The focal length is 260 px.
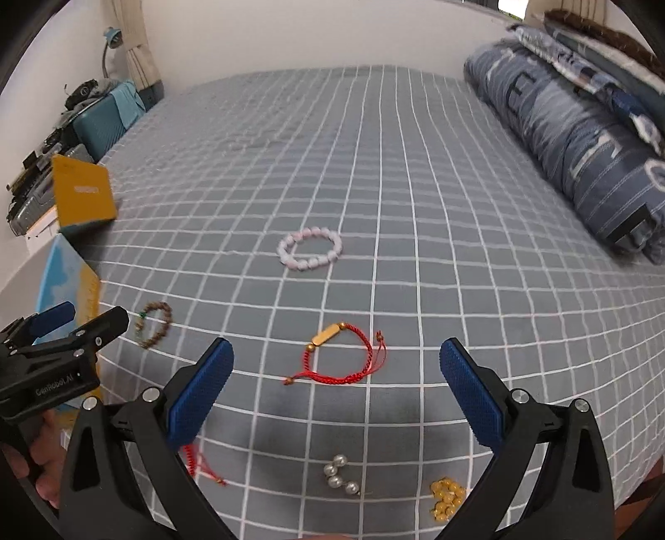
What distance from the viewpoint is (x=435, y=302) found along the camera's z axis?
10.30 inches

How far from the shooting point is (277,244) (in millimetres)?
317

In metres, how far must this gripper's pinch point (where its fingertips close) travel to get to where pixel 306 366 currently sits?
0.11

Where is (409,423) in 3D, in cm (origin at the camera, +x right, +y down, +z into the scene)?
(6.1, 13.4, 19.0)

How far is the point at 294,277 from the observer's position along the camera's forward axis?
28.4cm

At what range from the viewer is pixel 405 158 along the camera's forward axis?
1.522ft

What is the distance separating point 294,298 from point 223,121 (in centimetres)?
68.3

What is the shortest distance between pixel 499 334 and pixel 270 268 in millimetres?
271

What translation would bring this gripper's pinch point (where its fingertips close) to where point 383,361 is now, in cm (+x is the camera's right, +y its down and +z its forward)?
(4.0, 4.8, 9.6)

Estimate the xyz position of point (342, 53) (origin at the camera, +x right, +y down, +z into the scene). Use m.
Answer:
(0.012, -0.865, 0.746)

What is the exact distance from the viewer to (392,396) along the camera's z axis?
20.6 centimetres

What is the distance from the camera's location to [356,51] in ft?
2.41

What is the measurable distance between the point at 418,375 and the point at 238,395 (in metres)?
0.17

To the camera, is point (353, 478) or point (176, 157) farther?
point (176, 157)

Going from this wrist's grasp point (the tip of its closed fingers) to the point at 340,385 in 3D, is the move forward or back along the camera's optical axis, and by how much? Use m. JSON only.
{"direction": "forward", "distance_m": 0.084}

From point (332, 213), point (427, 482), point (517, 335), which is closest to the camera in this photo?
point (427, 482)

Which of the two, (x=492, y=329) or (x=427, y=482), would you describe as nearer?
(x=427, y=482)

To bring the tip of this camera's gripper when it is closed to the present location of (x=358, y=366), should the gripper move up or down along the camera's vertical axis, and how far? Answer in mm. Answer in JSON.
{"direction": "down", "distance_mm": 52}

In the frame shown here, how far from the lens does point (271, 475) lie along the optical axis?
0.16 metres

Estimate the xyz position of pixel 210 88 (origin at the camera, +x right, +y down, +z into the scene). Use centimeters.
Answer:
(-54.4, -77.2, 77.6)

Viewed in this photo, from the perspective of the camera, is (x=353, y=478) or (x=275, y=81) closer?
(x=353, y=478)

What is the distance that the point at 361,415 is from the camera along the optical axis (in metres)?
0.20

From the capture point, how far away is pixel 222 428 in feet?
0.60

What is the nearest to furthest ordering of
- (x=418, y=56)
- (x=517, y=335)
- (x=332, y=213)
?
(x=517, y=335), (x=332, y=213), (x=418, y=56)

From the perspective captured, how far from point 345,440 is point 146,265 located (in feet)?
1.14

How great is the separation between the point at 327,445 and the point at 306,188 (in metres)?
0.36

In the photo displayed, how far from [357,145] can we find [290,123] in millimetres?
216
